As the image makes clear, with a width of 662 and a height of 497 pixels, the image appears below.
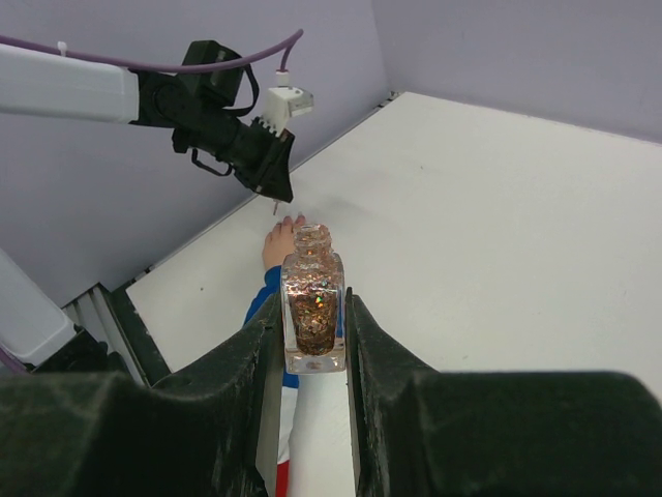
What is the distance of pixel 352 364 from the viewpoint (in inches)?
4.36

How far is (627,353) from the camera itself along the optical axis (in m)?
0.39

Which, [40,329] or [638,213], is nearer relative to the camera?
[40,329]

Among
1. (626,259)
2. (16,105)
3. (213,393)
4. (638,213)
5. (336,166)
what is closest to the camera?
(213,393)

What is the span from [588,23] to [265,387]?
2.256 ft

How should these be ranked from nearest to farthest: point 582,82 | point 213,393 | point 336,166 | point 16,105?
1. point 213,393
2. point 16,105
3. point 582,82
4. point 336,166

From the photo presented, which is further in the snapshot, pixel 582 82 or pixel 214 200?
pixel 214 200

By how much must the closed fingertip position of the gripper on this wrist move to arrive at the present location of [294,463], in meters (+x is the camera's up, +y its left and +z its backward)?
(-0.194, 0.034, -0.257)

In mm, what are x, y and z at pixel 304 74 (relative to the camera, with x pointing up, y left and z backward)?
(350, 58, -802)

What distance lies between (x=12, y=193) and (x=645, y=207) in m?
0.87

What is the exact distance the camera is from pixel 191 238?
0.74 m

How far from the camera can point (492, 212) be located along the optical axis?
0.57 m

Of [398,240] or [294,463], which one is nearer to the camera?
[294,463]

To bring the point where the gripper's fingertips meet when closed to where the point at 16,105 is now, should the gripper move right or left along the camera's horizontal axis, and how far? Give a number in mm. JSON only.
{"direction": "left", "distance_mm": 269}

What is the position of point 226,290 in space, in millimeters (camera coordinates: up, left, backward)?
(-60, 164, -618)

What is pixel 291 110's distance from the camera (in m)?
0.54

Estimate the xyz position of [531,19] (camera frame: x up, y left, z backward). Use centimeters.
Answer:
(35.3, -30.1, -61.2)

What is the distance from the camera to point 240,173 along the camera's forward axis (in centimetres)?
58.5

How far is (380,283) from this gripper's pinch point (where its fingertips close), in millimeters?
400

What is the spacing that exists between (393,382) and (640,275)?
1.634ft

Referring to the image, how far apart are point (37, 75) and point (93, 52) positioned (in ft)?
0.87

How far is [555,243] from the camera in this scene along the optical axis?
1.665 feet

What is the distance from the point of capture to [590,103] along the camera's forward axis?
626 mm

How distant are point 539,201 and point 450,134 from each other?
23.8 cm

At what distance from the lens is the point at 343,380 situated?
1.501 ft

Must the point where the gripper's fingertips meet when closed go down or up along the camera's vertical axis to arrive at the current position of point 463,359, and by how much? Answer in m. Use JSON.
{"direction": "down", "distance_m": 0.098}

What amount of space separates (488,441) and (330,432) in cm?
42.6
